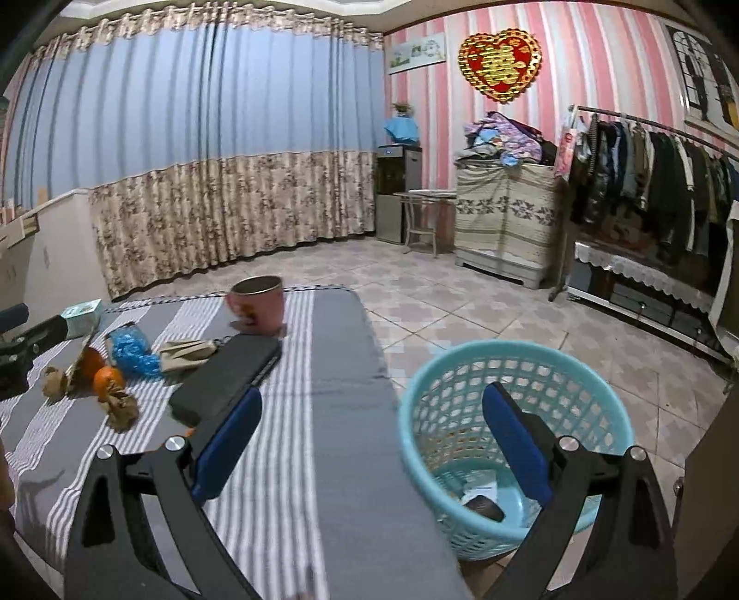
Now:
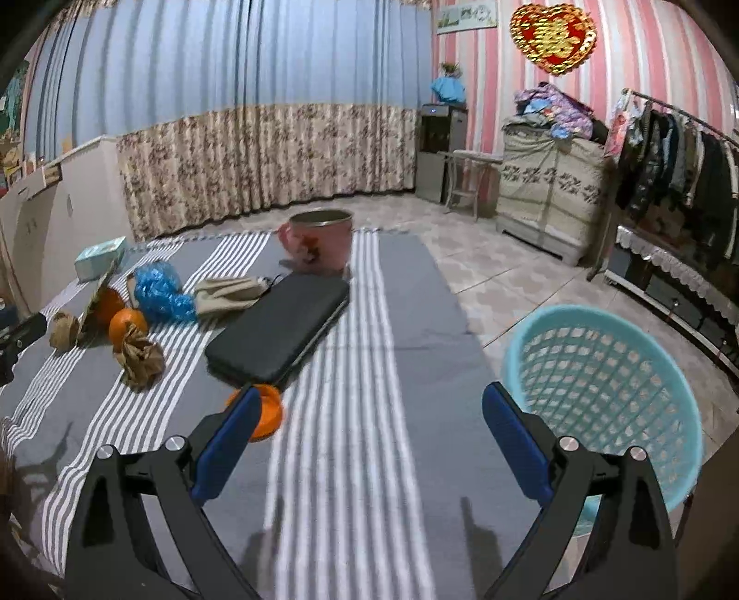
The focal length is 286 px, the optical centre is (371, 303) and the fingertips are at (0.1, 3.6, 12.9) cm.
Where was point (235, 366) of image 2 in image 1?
[191, 411]
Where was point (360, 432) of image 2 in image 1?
[277, 458]
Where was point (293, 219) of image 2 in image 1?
[234, 288]
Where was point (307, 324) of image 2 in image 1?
[243, 377]
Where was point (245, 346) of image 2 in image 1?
[198, 396]
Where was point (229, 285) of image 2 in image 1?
[186, 347]
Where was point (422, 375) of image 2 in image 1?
[330, 414]
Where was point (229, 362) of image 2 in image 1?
[187, 409]
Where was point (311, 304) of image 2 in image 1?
[248, 361]
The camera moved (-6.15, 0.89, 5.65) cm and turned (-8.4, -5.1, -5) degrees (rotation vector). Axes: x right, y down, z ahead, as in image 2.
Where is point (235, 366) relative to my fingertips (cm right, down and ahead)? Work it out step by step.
Match in image 1: (191, 411)
Lens distortion: too large to triangulate
Depth ≈ 19.6 cm
Right of the camera ≈ -10.3 cm
Down from the camera ≈ 4.8 cm
Offset = (right, down, depth) - fingertips = (-10.3, 4.8, 19.6) - (0.1, 3.6, 12.9) = (-10.4, 1.2, 6.7) cm
Between the fingers? no
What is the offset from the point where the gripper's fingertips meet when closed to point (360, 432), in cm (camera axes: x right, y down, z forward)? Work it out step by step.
Match in image 1: (277, 458)
Lens distortion: too large to triangulate
Depth ≈ 17.0 cm
Right of the camera ≈ -0.7 cm
Down from the camera ≈ 8.3 cm
Offset = (right, down, depth) - fingertips = (-0.7, 8.3, 17.0) - (0.1, 3.6, 12.9) = (-0.8, 4.7, 4.1) cm
Between the fingers? no
